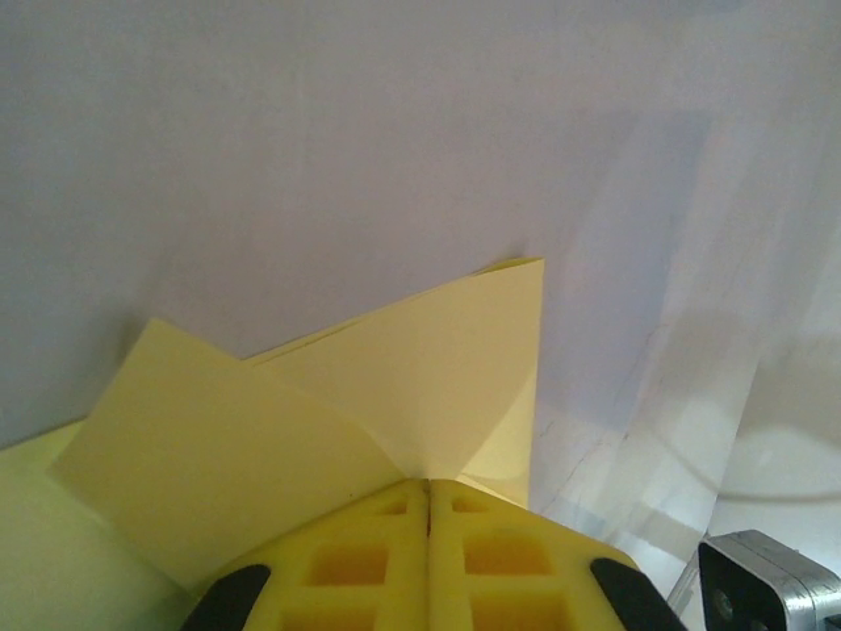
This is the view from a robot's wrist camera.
> In this picture, the yellow paper at x=203, y=456 is left of the gripper or right?
Left.
> Tell me the up/down offset of the yellow paper at x=203, y=456 relative to the end effector's line of sight in the wrist image. In inches, please.
Up by 1.2 inches.
